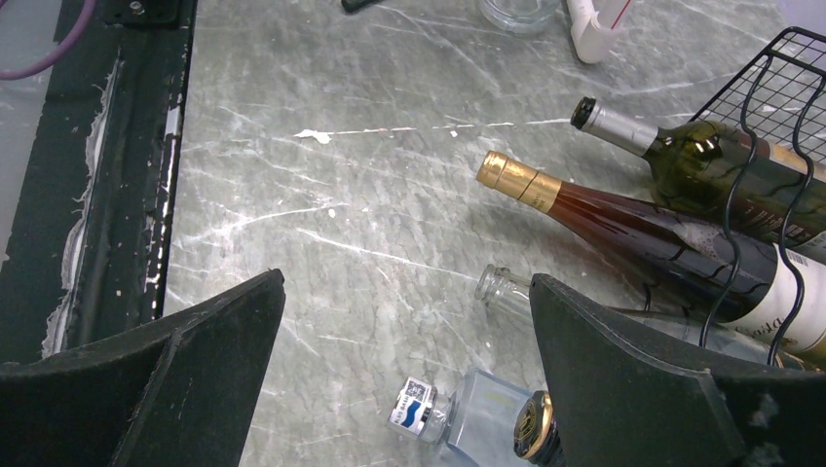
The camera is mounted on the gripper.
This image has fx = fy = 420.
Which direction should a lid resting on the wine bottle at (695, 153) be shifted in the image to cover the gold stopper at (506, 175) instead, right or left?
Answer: left
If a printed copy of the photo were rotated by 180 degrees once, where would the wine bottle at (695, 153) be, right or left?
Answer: left
